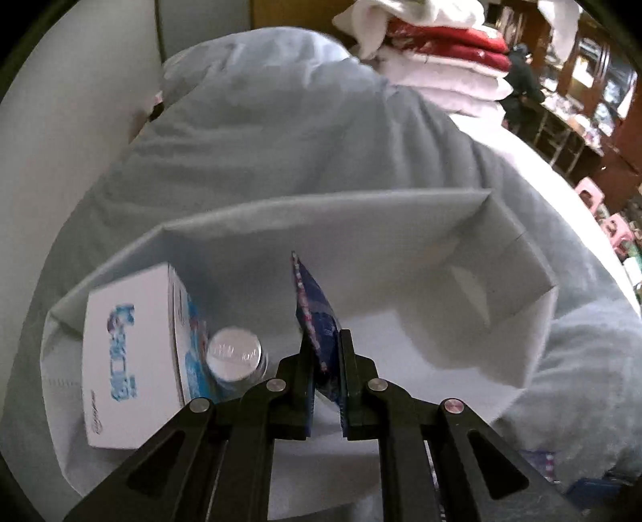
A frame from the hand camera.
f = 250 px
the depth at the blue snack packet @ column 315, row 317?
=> 10.3 cm
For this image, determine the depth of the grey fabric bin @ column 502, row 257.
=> 17.1 cm
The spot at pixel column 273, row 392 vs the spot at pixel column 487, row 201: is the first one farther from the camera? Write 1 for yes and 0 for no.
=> 0
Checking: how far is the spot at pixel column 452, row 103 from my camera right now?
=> 66.5 cm
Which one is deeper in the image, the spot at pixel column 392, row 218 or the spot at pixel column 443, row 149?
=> the spot at pixel column 443, row 149
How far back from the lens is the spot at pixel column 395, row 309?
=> 21.8 cm
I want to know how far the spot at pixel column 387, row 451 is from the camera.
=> 4.9 cm
